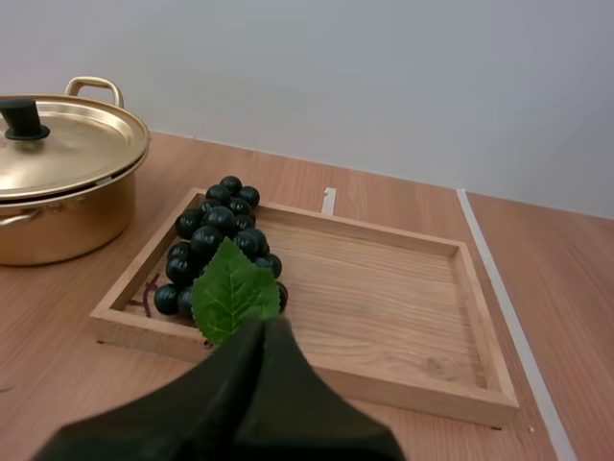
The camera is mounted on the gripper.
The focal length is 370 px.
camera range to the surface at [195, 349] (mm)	226
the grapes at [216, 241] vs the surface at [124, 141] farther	surface at [124, 141]
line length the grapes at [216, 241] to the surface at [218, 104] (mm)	281
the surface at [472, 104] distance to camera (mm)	415
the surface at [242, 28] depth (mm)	400
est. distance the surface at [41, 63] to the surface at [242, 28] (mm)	262
